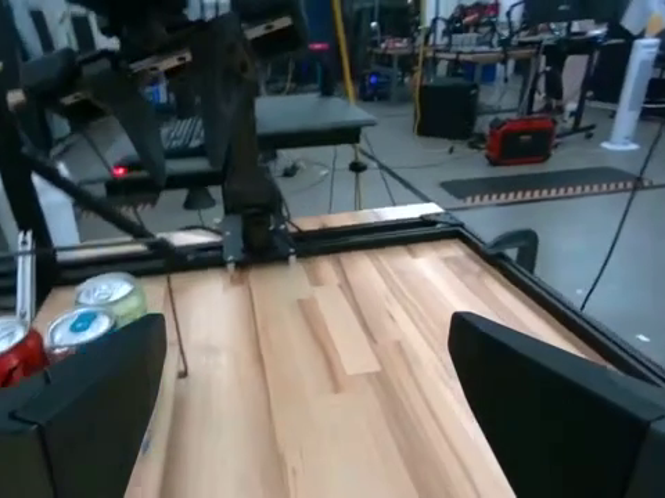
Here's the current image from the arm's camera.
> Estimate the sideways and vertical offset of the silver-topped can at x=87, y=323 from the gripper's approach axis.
149mm left and 113mm down
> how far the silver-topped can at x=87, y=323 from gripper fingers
275mm
